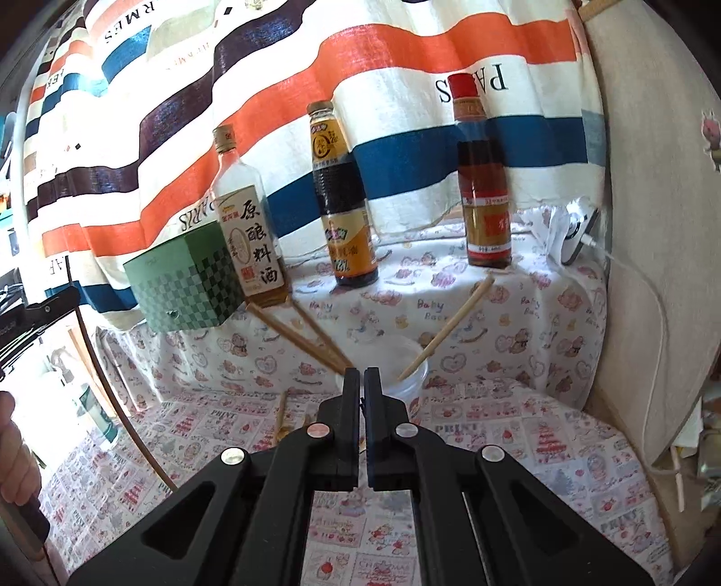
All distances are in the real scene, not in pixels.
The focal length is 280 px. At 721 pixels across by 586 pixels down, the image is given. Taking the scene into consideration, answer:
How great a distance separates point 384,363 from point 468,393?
130mm

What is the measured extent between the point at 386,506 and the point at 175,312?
0.378 metres

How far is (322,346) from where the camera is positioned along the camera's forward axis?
36.4cm

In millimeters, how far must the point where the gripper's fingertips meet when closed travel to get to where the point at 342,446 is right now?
56

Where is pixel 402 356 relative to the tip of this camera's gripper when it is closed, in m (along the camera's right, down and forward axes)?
(0.046, 0.023, 0.178)

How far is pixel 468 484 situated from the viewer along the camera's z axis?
62 mm

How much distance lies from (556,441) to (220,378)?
49.9 cm

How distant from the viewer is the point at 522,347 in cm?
32.8

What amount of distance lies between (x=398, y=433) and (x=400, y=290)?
261 millimetres

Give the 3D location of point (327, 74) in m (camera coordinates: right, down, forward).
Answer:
(-0.039, -0.268, 0.239)

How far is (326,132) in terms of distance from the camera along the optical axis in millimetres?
278

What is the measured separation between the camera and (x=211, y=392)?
444mm

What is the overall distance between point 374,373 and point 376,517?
201mm

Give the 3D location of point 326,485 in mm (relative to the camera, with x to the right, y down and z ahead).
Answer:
(-10, 51, 65)

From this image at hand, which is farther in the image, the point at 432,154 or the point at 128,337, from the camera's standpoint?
the point at 128,337

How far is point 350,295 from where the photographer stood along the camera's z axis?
1.129ft

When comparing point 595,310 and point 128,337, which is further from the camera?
point 128,337

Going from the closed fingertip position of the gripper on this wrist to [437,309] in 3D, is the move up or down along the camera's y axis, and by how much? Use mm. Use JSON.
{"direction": "up", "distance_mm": 31}

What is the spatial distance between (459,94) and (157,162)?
447 mm

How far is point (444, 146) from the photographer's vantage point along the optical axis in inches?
11.13

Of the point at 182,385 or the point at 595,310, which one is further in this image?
the point at 182,385

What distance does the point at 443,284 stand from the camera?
0.318 m

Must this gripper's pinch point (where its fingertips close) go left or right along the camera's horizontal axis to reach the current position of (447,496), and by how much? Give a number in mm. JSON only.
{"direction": "right", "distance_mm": 19}

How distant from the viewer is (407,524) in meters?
0.197

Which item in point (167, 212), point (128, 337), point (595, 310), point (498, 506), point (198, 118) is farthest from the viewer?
point (128, 337)

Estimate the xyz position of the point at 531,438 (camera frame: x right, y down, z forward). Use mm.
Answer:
(197, 155, 246)

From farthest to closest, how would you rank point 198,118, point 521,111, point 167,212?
point 167,212, point 198,118, point 521,111
